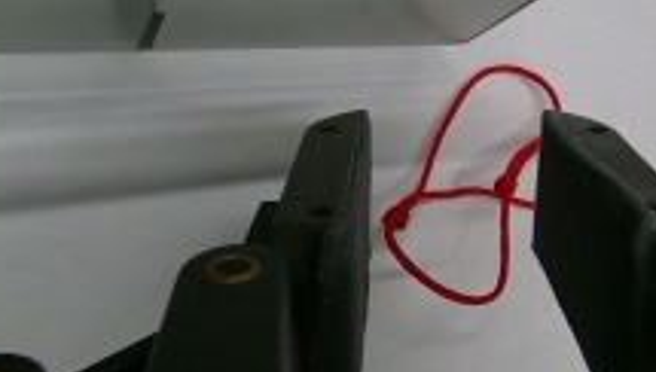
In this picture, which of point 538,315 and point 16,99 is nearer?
point 16,99

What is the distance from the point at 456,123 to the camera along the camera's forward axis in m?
0.138

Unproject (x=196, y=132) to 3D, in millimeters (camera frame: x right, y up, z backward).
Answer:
(-22, 9, -117)

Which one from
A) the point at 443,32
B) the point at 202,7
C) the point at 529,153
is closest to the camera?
the point at 202,7

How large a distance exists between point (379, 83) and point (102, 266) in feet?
0.201

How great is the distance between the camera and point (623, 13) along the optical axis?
16.4 centimetres

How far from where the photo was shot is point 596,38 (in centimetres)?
15.8

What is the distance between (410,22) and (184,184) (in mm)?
47

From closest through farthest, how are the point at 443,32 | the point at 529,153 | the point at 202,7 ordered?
the point at 202,7
the point at 443,32
the point at 529,153

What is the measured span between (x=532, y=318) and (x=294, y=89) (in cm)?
6.8

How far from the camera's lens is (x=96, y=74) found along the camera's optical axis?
0.112 m

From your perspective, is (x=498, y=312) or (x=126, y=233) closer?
(x=126, y=233)

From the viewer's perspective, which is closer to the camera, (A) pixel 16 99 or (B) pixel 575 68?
(A) pixel 16 99

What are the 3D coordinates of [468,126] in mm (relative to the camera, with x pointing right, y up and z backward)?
(30, 13, -139)

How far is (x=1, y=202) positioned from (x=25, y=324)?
1.8cm

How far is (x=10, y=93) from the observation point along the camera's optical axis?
107 mm

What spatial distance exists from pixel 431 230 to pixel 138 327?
5.6 centimetres

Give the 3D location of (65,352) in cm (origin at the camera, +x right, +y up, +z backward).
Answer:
(-3.8, -2.4, -10.3)

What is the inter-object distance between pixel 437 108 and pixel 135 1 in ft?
0.228

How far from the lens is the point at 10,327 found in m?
0.101

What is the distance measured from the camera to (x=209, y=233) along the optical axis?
114mm

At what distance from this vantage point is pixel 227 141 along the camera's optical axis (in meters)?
0.119

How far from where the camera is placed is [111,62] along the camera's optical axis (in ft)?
0.374
